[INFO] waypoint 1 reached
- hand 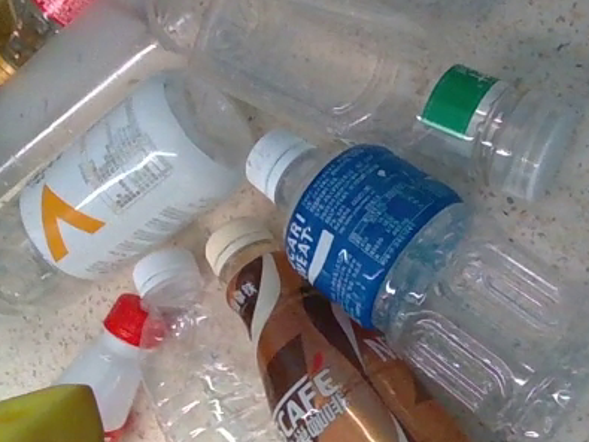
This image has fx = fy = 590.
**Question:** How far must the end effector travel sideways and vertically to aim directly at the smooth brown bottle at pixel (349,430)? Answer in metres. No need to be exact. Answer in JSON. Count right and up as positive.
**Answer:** {"right_m": 0.00, "up_m": -0.09}

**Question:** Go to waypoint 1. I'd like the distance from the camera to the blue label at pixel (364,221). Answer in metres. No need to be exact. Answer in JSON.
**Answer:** {"value_m": 0.21}

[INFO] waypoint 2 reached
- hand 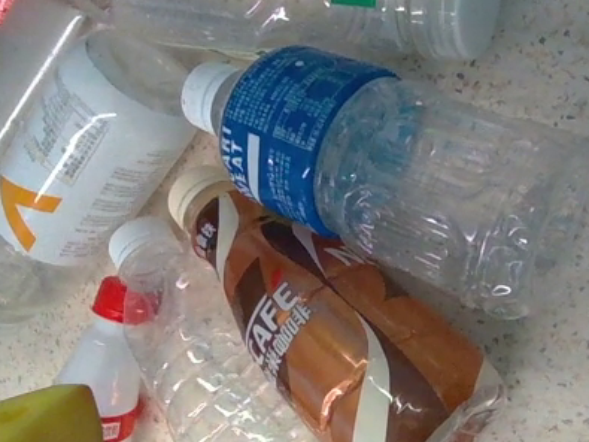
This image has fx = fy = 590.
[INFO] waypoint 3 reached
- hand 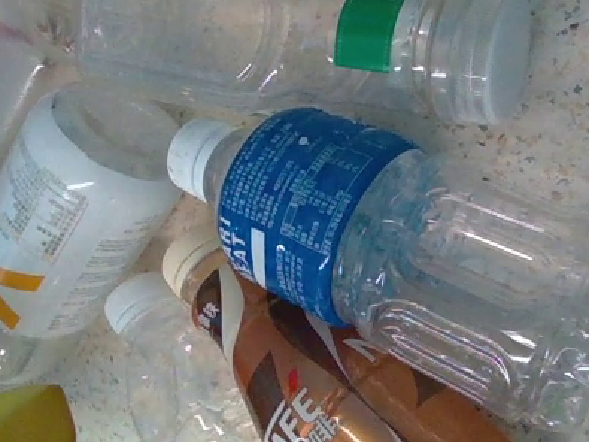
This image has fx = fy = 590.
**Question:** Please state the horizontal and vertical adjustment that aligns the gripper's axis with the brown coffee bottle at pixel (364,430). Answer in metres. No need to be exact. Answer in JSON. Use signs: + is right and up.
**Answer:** {"right_m": 0.00, "up_m": -0.06}

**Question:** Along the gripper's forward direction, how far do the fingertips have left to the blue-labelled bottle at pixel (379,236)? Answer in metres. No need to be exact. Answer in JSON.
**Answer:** {"value_m": 0.07}

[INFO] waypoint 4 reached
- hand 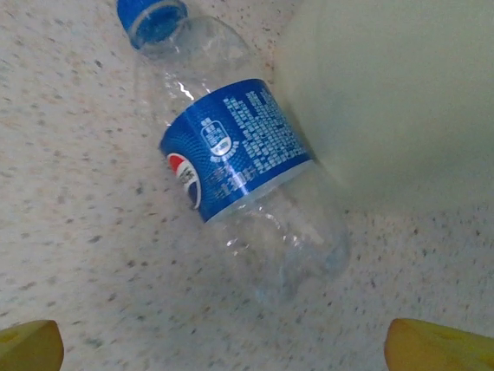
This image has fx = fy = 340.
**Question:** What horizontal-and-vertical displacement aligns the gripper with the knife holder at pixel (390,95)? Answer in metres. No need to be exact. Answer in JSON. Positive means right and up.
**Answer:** {"right_m": 0.05, "up_m": 0.06}

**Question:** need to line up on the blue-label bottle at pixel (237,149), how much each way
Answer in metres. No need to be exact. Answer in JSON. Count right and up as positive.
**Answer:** {"right_m": 0.01, "up_m": 0.04}

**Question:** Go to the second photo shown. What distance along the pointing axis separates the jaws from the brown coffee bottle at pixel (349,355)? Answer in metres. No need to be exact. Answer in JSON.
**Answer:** {"value_m": 0.07}

